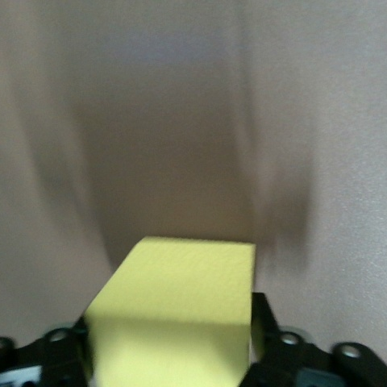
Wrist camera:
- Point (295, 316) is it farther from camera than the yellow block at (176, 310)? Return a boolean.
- true
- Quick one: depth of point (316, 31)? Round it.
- I'd estimate 13 centimeters.
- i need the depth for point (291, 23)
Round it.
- About 13 centimeters from the camera.
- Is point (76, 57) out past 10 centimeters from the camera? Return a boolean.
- true
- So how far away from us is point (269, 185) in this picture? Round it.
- About 15 centimeters.
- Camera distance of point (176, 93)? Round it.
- It's about 15 centimeters away.
